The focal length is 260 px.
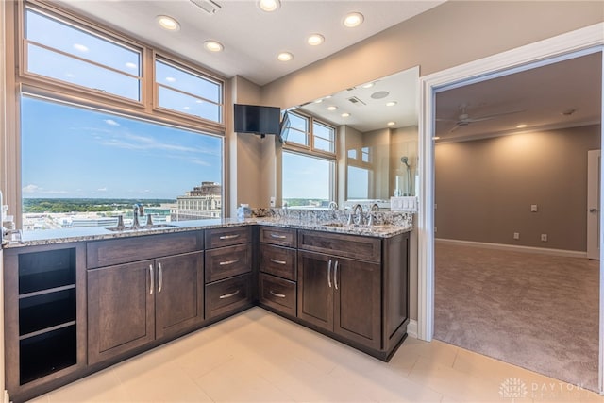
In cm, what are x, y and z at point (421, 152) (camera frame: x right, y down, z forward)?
(101, -42, 217)

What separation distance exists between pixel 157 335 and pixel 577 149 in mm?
7319

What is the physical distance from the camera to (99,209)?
2.42 m

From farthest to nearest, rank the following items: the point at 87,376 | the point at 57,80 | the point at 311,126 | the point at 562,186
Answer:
the point at 562,186 → the point at 311,126 → the point at 57,80 → the point at 87,376

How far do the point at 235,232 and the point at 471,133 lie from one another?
569 centimetres

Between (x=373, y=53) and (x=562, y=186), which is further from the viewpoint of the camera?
(x=562, y=186)

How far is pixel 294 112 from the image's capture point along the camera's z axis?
320 cm

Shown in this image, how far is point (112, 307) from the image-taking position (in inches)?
71.1

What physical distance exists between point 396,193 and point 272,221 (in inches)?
51.9

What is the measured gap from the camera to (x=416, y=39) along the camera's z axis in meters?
2.21

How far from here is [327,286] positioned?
215 cm

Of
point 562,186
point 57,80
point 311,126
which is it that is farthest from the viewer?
point 562,186

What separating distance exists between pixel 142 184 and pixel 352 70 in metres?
2.49

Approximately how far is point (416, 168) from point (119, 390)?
266cm

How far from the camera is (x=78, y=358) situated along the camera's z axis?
5.49 ft

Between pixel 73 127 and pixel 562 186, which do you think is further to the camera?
pixel 562 186

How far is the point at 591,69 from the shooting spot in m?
2.88

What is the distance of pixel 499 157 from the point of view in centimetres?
569

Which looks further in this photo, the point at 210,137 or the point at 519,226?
the point at 519,226

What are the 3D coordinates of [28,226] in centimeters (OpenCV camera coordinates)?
(-219, 20, 205)

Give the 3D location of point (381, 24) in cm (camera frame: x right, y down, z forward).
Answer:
(72, -160, 231)

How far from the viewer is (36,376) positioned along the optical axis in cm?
156

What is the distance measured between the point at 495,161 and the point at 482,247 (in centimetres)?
197
